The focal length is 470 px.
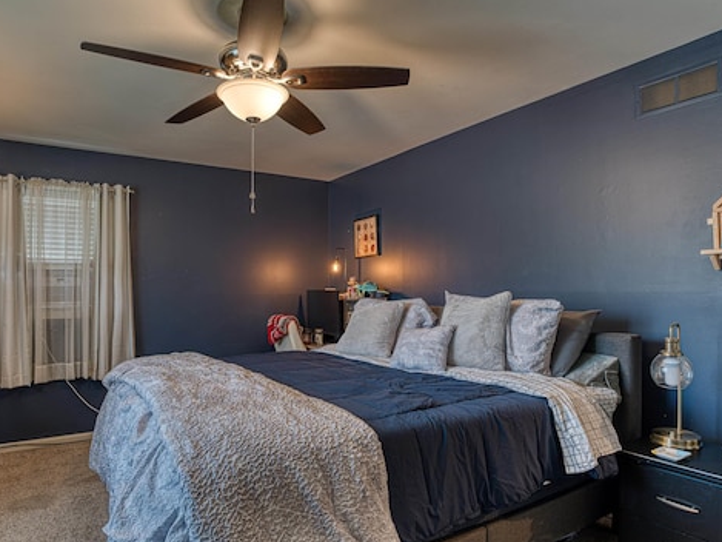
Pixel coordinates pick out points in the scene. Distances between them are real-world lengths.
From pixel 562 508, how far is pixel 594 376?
0.69 meters

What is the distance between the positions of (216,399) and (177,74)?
1968 millimetres

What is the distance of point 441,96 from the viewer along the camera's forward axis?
3148mm

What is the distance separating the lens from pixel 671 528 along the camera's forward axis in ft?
6.48

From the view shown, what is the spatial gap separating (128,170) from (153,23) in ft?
7.76

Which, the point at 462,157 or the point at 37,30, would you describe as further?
the point at 462,157

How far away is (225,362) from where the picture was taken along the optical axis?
9.09 ft

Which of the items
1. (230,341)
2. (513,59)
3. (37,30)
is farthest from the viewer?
(230,341)

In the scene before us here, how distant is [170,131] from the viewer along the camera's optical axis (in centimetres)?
367

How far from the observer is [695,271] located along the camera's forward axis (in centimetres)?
252

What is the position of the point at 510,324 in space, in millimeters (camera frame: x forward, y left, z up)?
(2762, -862, -311)

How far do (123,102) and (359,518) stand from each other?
2982mm

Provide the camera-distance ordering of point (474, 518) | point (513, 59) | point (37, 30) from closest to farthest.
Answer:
point (474, 518) → point (37, 30) → point (513, 59)

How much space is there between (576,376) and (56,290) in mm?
3951

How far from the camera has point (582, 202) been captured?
304 cm

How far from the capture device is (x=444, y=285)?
3.94 meters

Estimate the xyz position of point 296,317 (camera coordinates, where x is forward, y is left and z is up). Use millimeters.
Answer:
(5049, 709, -513)

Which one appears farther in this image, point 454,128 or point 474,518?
point 454,128

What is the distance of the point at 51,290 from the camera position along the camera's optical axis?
12.5 feet

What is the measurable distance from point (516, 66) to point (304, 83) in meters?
1.33

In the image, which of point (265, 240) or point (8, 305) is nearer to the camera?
point (8, 305)

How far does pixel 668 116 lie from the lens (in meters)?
2.67

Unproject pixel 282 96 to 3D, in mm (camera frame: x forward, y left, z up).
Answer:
(2070, 347, 764)
